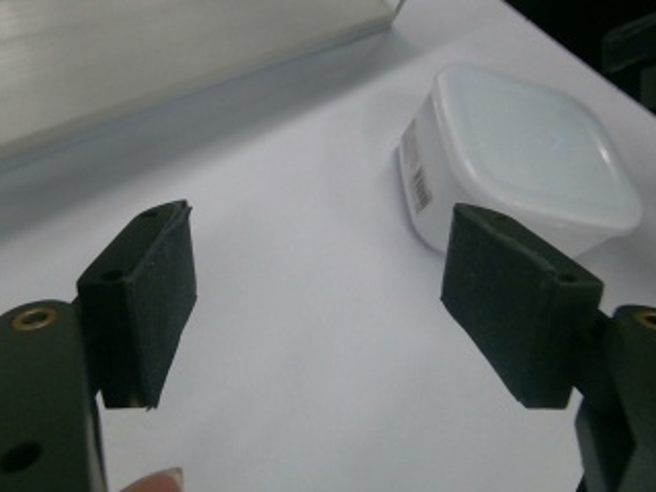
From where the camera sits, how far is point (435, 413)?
0.228 metres

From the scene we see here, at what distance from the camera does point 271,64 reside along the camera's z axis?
1.038 ft

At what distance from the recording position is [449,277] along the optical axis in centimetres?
11.8

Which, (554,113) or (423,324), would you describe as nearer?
(423,324)

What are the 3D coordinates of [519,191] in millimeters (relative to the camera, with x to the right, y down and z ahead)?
(99, -28, 239)

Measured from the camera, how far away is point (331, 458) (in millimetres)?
197

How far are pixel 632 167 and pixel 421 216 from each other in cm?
28.1

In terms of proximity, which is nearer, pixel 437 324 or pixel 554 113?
pixel 437 324

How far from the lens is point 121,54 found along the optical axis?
25.7cm

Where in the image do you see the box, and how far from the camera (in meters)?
[521,154], 0.256 meters

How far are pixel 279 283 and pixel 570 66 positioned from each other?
441 mm

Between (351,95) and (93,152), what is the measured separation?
190 mm

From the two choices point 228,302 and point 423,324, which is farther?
point 423,324

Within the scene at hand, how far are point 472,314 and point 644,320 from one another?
3.4 centimetres

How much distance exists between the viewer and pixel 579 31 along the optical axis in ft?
1.986

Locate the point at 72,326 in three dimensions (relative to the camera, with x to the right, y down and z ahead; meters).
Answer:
(-0.041, 0.013, 0.068)

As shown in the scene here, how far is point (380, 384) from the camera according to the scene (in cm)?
22.5

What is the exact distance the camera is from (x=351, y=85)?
0.344m
